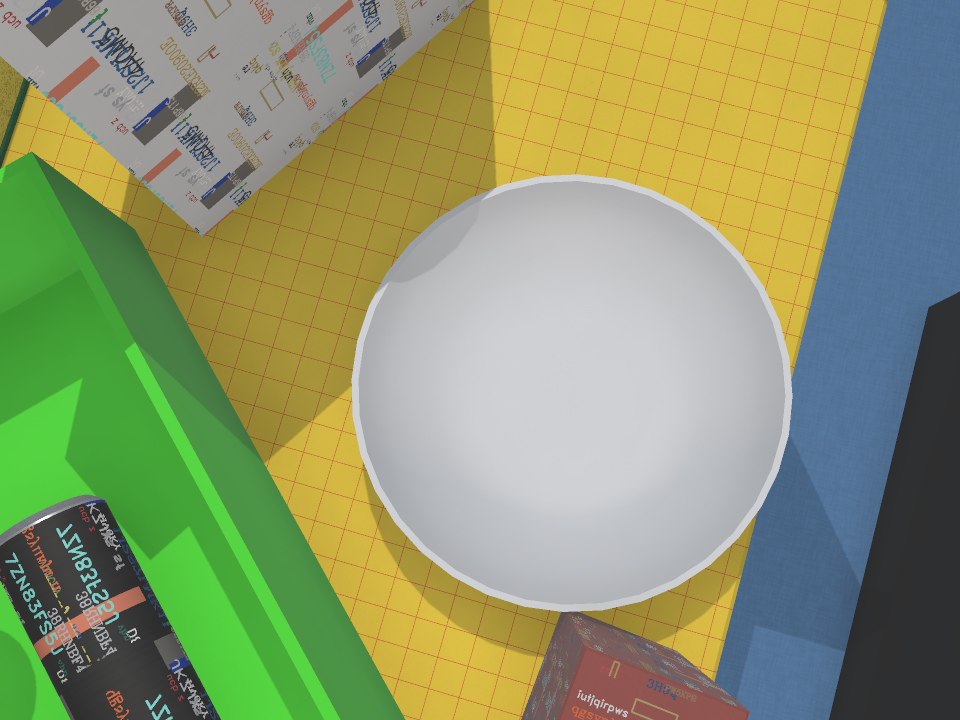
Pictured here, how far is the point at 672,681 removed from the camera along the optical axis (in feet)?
1.181

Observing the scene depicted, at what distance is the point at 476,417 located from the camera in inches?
21.02

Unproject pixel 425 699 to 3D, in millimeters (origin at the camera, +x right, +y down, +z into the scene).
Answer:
(-25, 153, 522)

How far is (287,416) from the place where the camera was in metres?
0.541

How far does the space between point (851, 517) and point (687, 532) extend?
99.8cm

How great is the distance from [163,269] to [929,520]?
0.963m

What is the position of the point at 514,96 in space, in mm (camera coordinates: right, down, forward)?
(17, -127, 558)

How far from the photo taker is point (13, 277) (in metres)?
0.518

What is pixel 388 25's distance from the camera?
0.514 m

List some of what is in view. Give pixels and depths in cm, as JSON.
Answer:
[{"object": "bowl", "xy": [571, 393], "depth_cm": 53.4}]

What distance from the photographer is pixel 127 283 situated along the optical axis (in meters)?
0.470

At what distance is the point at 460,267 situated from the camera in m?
0.527

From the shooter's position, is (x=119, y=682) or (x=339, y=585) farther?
(x=339, y=585)

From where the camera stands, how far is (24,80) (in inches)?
22.10

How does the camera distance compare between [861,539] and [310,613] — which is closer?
[310,613]

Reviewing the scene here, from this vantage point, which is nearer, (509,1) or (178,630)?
(178,630)

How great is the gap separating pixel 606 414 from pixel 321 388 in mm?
134

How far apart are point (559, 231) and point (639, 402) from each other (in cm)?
8.7
